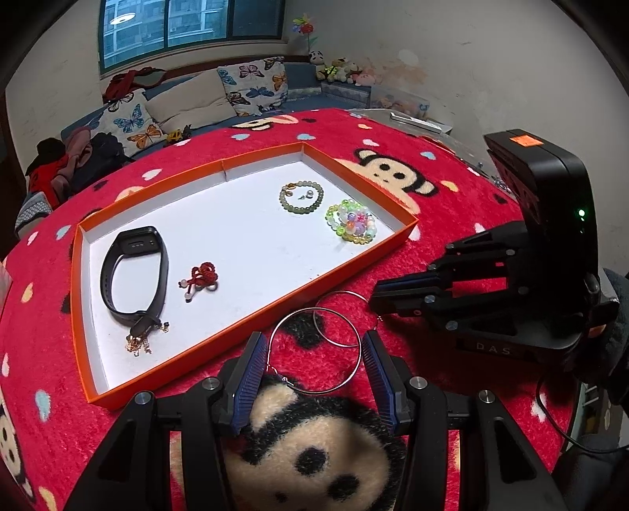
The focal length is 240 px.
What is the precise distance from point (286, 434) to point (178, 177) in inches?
10.06

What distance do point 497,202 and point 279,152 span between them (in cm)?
36.7

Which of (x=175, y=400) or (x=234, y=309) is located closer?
(x=175, y=400)

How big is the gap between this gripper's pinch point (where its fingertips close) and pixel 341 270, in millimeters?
54

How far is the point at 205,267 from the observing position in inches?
6.59

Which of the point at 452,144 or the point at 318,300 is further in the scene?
the point at 452,144

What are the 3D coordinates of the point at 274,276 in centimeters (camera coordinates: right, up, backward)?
(-3.2, -0.3, -18.6)

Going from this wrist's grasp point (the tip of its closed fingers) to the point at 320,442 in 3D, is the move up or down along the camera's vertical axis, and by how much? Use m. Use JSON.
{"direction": "down", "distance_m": 0.064}

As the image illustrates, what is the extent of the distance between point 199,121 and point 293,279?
1.61 metres

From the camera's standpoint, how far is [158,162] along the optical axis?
0.29 metres

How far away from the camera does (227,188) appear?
249 millimetres

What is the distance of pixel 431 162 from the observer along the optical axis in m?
0.36

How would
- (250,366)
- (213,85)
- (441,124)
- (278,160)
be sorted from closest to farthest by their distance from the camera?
1. (250,366)
2. (278,160)
3. (213,85)
4. (441,124)

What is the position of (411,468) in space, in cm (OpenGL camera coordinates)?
(2.5, -5.0, -4.3)

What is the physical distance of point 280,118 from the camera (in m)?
0.43

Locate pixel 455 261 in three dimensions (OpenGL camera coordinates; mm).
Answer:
(101, 8, -154)

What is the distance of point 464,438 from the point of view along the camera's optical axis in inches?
2.23

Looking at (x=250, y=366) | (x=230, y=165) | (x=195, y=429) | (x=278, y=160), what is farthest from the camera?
(x=278, y=160)

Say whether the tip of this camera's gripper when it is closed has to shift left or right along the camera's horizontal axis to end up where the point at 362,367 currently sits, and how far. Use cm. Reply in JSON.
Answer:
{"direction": "right", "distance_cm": 3.1}

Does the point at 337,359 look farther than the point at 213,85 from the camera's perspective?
No

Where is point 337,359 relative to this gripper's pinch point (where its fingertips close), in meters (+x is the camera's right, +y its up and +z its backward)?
(0.015, -0.022, -0.021)

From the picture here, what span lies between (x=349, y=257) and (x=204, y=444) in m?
0.18

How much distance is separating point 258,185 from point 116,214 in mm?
167

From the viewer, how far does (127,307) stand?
0.484ft

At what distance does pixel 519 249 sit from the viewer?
0.403 feet

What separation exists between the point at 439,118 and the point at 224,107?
1.63 m

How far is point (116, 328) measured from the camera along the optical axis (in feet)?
0.44
